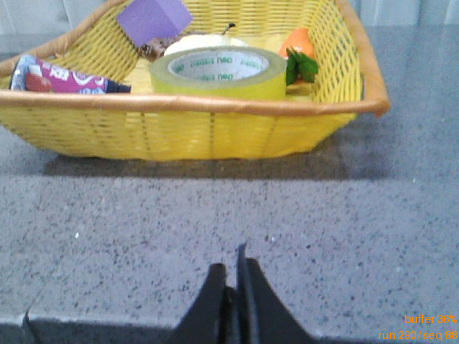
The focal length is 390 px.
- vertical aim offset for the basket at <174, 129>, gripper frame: up by 0.5in
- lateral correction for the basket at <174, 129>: left
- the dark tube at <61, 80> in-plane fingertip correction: left by 4.9in and up by 1.5in
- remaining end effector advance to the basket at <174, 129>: 6.5in
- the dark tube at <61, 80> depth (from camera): 11.4in
